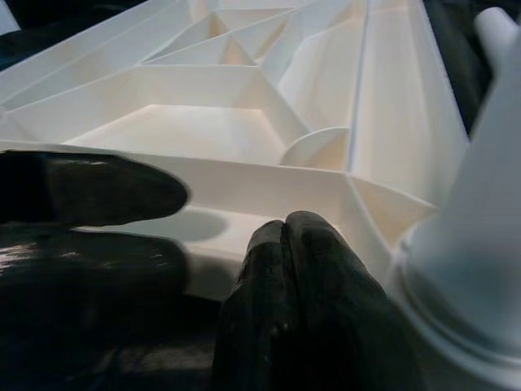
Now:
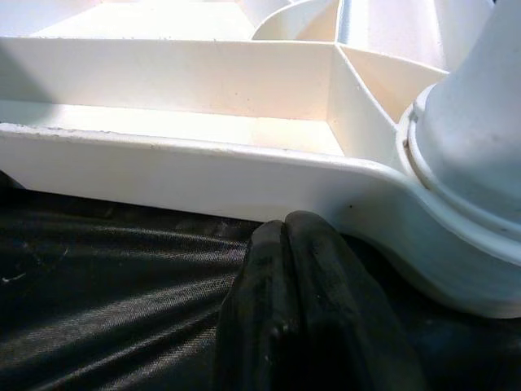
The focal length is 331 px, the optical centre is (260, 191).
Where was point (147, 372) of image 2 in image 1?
out of view
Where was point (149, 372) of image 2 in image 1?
out of view
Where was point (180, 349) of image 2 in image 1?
out of view
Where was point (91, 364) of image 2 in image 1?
out of view
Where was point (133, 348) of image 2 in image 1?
out of view
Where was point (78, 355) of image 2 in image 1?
out of view
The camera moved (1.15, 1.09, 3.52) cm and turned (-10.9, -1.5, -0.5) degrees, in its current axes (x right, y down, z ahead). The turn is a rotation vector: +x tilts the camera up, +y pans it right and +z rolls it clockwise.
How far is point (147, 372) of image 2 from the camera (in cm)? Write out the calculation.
In image 1: out of view, so can't triangulate
Estimated depth ≈ 9.5 cm
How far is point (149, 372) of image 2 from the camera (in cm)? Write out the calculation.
In image 1: out of view, so can't triangulate
Estimated depth ≈ 9.5 cm
